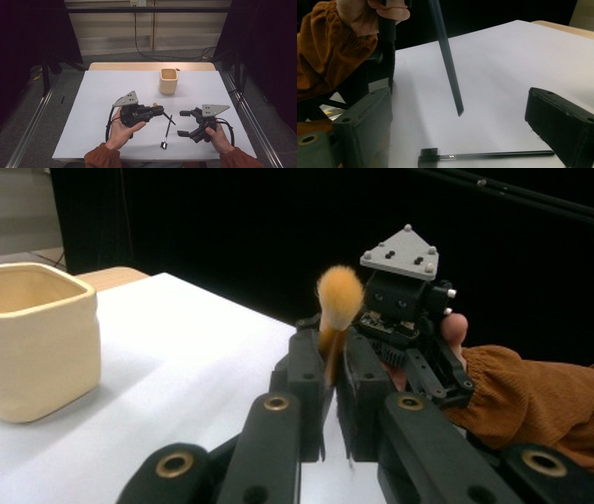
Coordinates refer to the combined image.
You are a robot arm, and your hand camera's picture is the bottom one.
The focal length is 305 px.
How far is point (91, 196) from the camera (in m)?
1.095
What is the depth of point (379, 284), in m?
0.225
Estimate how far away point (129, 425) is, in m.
0.285
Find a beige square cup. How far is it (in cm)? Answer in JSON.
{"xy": [42, 342], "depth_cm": 23.3}
